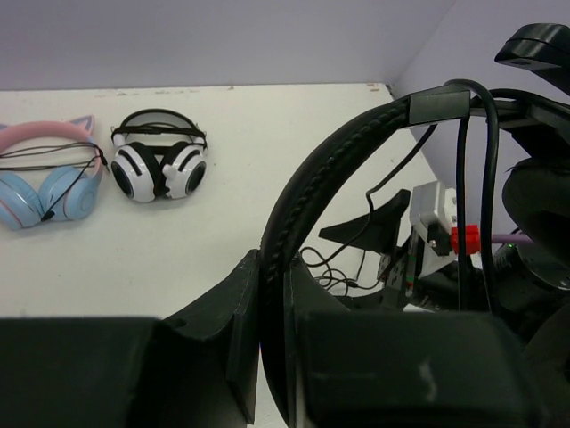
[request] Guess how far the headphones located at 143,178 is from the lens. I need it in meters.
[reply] Around 0.539m.
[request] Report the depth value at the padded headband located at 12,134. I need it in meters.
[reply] Around 0.567m.
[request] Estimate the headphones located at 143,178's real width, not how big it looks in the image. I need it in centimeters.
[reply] Around 13.6cm.
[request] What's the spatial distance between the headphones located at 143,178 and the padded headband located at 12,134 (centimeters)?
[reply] Around 24.4cm.
